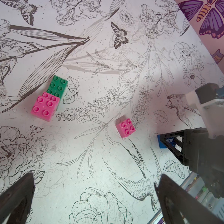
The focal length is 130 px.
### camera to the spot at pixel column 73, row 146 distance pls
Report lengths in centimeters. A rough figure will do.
About 25 cm from the camera.

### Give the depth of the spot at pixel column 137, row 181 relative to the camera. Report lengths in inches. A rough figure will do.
I'd estimate 11 in.

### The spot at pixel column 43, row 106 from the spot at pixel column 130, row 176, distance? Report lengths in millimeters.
229 mm or so.

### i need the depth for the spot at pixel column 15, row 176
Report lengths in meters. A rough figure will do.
Roughly 0.20 m from the viewpoint.

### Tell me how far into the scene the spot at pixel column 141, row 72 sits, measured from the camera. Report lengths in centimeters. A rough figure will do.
The spot at pixel column 141, row 72 sits about 38 cm away.

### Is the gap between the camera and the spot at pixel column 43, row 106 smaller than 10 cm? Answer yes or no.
No

